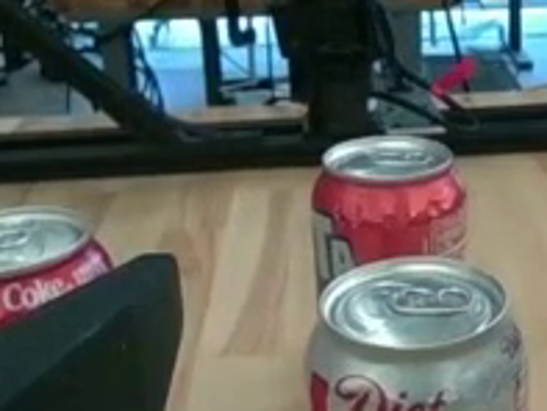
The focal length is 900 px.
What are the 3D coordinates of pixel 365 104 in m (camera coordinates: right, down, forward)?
(0.075, -0.081, 0.722)

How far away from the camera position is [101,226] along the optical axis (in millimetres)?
663

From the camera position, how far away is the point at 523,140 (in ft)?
2.390

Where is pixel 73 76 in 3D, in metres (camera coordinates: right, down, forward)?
(-0.147, -0.099, 0.718)

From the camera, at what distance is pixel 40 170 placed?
0.758 m

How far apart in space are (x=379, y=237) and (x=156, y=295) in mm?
258

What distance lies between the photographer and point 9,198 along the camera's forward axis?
732 millimetres

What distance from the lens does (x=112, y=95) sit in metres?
0.726

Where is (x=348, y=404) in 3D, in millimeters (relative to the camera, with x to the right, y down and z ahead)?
(20, 51, 239)

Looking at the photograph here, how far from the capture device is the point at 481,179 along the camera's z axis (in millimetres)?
683

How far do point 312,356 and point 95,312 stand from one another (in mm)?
167

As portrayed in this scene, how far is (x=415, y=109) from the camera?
745 millimetres

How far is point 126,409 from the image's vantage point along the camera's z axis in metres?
0.097

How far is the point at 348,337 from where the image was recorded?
0.242 meters
